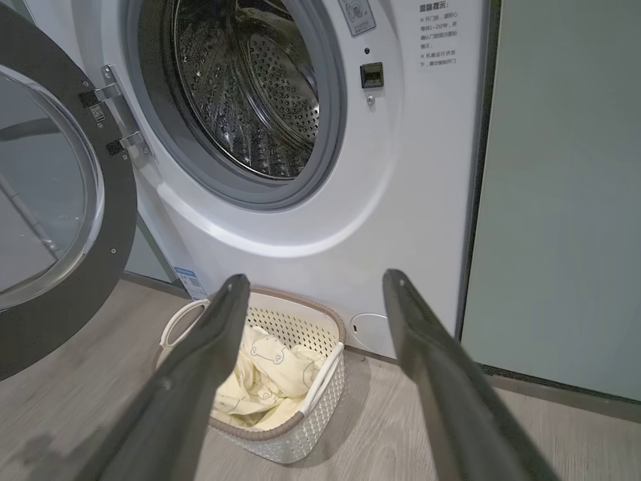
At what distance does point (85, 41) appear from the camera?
0.438 metres

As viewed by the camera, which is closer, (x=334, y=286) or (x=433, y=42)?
(x=433, y=42)

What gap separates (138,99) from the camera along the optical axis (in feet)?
1.564

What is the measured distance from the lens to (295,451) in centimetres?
43.3

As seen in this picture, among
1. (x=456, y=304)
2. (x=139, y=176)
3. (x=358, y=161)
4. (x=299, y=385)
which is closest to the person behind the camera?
(x=358, y=161)

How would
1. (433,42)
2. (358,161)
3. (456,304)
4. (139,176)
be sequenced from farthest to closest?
1. (139,176)
2. (456,304)
3. (358,161)
4. (433,42)

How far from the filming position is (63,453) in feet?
1.860

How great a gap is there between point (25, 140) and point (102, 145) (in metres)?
0.091

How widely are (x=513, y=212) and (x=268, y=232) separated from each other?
346mm

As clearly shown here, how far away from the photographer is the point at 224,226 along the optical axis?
57.3 cm

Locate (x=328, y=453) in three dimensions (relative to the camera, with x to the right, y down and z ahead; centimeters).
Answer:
(1.3, 32.6, 49.4)

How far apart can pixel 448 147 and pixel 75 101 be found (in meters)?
0.482

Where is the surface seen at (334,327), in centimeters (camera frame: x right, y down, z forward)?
(2.2, 14.0, 52.8)

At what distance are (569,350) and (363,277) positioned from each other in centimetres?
27.0

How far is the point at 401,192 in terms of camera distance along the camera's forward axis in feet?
1.185

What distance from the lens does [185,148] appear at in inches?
20.28

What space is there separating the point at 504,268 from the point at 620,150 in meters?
0.157

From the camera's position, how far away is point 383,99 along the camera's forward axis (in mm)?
324

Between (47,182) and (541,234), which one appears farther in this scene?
(47,182)

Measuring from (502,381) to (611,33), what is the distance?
49.8 cm

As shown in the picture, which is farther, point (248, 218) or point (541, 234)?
point (248, 218)

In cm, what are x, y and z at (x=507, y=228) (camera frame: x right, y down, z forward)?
(19.1, -1.2, 33.3)

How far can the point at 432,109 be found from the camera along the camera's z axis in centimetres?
29.5
